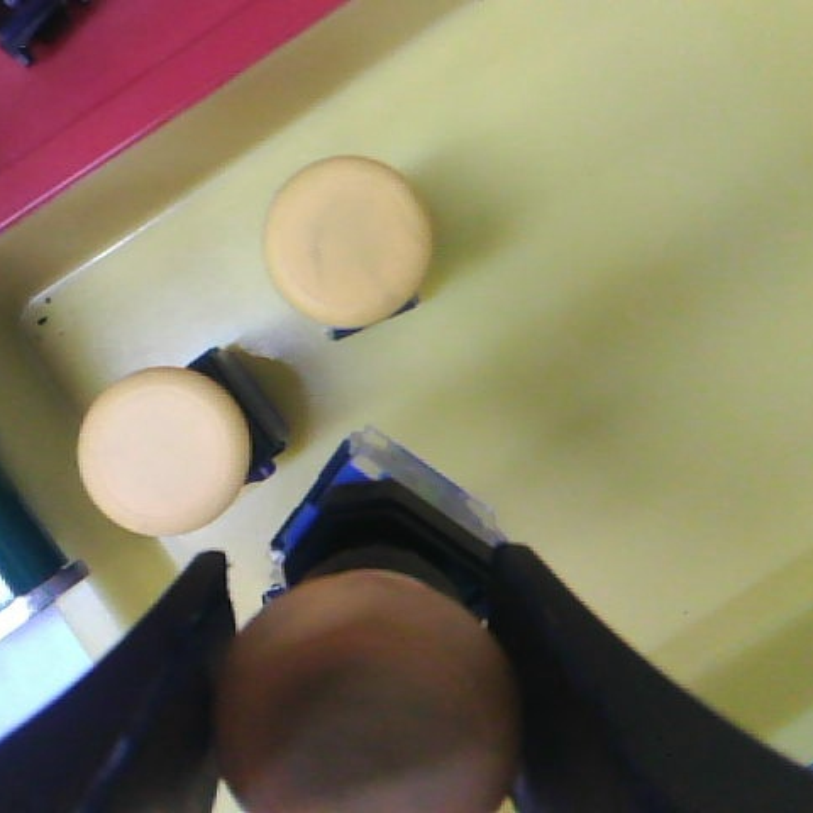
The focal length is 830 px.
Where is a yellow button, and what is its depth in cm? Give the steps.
Pixel: (348, 246)
Edge pixels: (288, 182), (407, 300)
Span in the image = √((407 − 288)² + (300 − 182)²) = 168 px
Real span ≈ 3.7 cm
Distance = focal length × real span / span in the image = 830 × 3.7 / 168 = 18.3 cm
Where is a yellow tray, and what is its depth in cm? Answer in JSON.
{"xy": [647, 356], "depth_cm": 26.2}
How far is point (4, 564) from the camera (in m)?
0.199
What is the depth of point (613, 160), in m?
0.260
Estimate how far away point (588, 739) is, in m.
0.073
